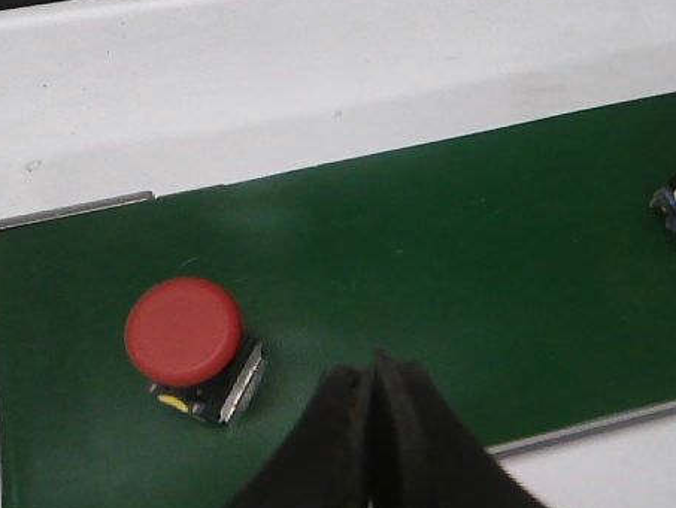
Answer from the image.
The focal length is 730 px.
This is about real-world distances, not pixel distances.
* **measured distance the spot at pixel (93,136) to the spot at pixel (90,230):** 0.115 meters
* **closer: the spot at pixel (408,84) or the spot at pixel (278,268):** The spot at pixel (278,268)
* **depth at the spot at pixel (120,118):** 0.440 meters
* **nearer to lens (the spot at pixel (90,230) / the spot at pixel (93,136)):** The spot at pixel (90,230)
